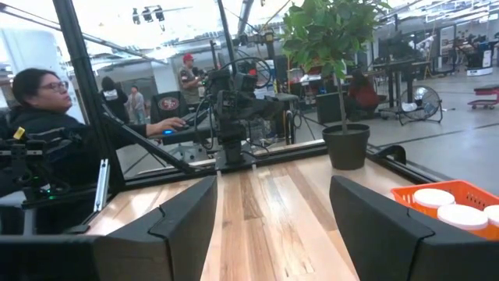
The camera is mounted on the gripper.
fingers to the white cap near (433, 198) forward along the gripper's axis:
7.8 in
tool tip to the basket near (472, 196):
16.6 in
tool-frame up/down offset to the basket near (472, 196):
down 6.0 in
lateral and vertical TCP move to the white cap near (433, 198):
right 9.4 in, down 5.3 in
